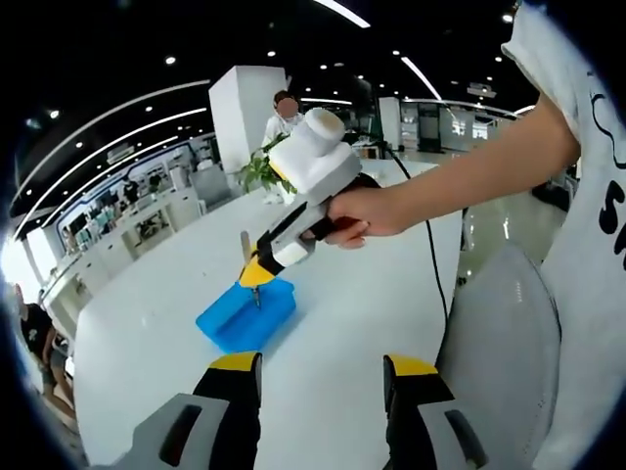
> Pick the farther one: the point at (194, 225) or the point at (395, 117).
The point at (395, 117)
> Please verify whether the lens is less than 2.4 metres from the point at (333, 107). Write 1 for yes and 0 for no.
0
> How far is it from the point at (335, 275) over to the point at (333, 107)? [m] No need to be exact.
6.0 metres
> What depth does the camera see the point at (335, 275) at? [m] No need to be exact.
0.5 metres
